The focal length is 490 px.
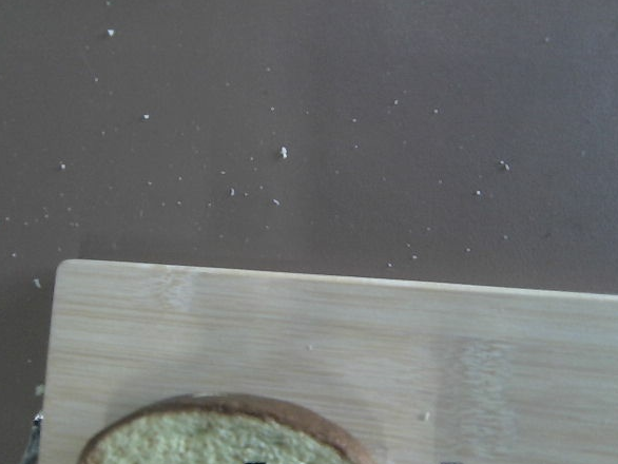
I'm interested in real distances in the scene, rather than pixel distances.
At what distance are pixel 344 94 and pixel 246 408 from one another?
123mm

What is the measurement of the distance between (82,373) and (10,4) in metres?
0.174

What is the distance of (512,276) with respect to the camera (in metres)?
0.179

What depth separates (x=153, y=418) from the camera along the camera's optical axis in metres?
0.161

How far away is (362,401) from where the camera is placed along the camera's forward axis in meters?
0.170

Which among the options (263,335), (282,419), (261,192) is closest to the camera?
(282,419)

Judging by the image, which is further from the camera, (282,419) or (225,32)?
(225,32)

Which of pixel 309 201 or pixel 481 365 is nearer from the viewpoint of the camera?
pixel 481 365

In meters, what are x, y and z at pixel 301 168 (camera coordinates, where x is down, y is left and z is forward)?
(-0.026, 0.003, 0.197)

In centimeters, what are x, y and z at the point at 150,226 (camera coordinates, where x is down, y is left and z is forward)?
(-0.2, 6.7, 20.6)

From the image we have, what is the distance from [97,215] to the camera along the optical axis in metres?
0.211

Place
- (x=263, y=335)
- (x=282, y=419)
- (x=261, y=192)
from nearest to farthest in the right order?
(x=282, y=419) < (x=263, y=335) < (x=261, y=192)

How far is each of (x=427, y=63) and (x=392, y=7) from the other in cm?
2.7

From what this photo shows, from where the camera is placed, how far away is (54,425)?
18.9 centimetres

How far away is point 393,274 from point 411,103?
0.067m

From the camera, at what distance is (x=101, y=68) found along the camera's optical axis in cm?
21.6

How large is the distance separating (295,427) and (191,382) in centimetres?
4.8

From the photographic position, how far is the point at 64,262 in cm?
19.4

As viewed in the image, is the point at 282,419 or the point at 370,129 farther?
the point at 370,129

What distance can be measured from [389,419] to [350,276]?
53 millimetres

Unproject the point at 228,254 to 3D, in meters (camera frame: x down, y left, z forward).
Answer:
(0.009, 0.033, 0.199)

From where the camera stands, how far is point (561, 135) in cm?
18.0

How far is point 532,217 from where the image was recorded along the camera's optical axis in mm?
180
